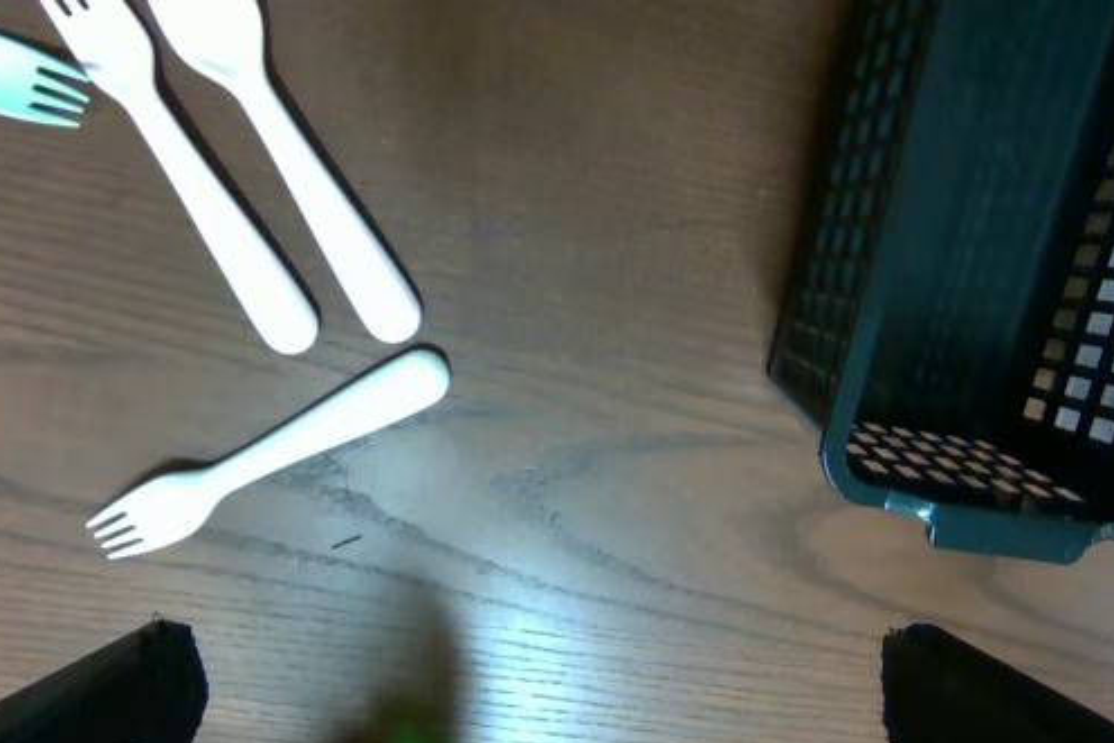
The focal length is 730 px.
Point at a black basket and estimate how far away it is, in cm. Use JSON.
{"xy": [1018, 268], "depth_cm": 29.4}
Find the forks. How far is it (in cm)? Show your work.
Pixel: (268, 450)
Edges: (96, 542), (451, 366)
Span in the image = √((451 − 96)² + (542 − 366)²) = 396 px
True span ≈ 16.3 cm
Depth = focal length × true span / span in the image = 730 × 16.3 / 396 = 30.0 cm
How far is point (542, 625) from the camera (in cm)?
32.1
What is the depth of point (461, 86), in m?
0.27
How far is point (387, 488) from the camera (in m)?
0.30
